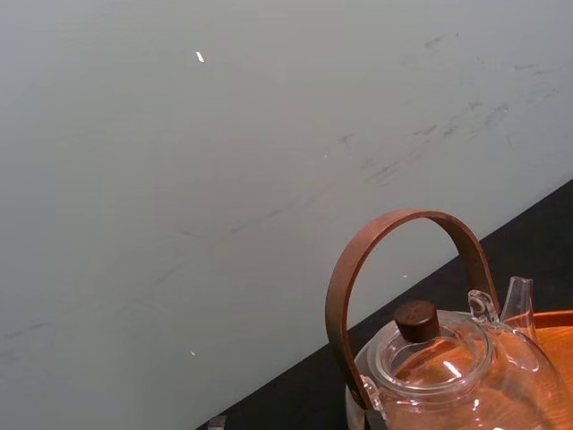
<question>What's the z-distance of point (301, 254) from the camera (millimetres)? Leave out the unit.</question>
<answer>429</answer>
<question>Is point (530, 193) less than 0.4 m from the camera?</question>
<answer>No</answer>
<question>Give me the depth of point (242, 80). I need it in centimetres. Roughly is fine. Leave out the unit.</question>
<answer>38</answer>
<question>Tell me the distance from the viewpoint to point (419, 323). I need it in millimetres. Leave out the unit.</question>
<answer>199</answer>
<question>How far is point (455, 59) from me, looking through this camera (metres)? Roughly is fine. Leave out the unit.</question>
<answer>0.44</answer>
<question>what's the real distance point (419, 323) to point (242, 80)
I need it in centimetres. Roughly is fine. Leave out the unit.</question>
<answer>30</answer>
